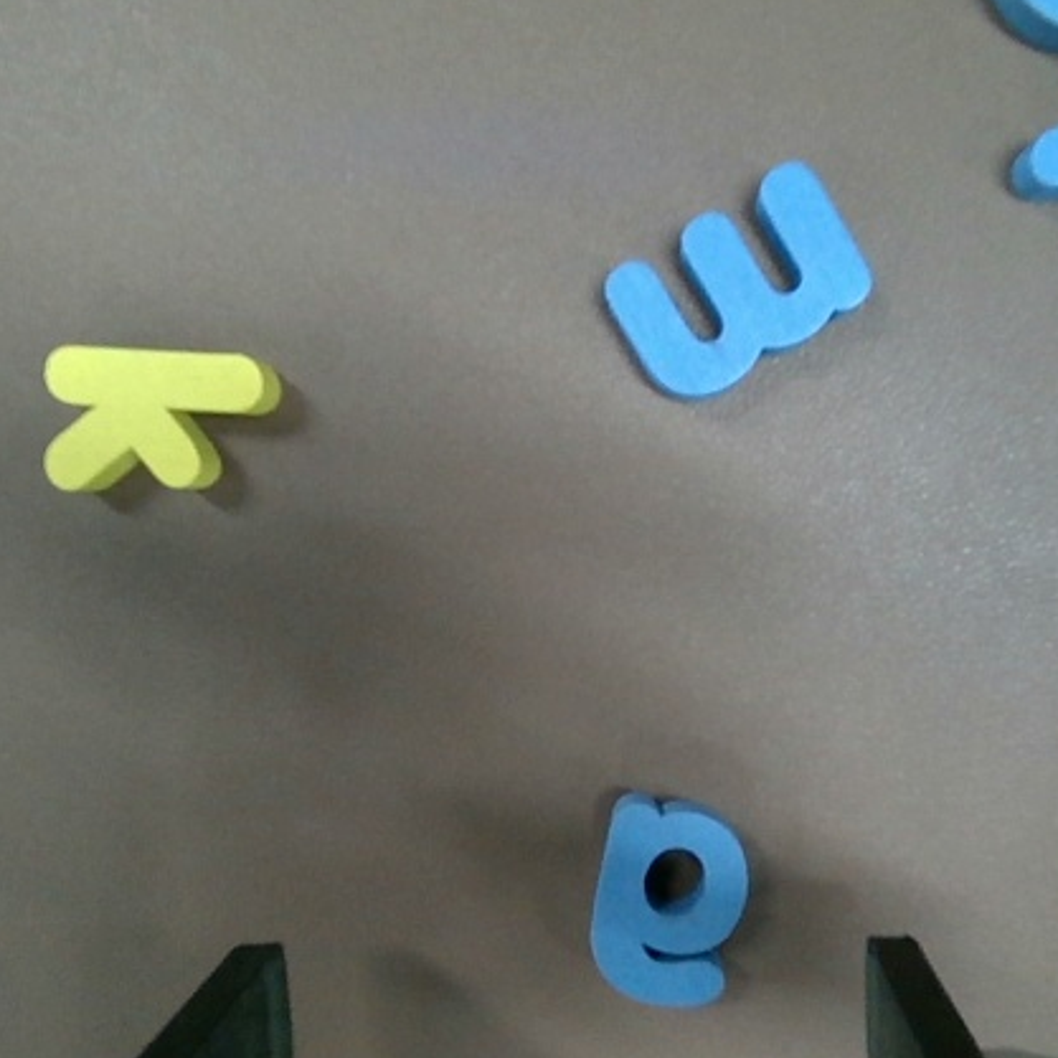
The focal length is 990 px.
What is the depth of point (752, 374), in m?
0.156
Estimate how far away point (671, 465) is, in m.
0.158
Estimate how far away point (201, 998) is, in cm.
12.9
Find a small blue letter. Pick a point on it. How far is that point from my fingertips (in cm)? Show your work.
Where the fingertips would meet: pixel (579, 957), depth ≈ 16.4 cm
Small blue letter: pixel (653, 950), depth ≈ 16.1 cm
Forward = object depth − fingertip depth = 16.1 − 16.4 = -0.3 cm
Right of the fingertips ≈ 1.2 cm
Down from the fingertips ≈ -0.2 cm
Total distance = √(forward² + right² + down²) = √((-0.3)² + 1.2² + (-0.2)²) = 1.3 cm
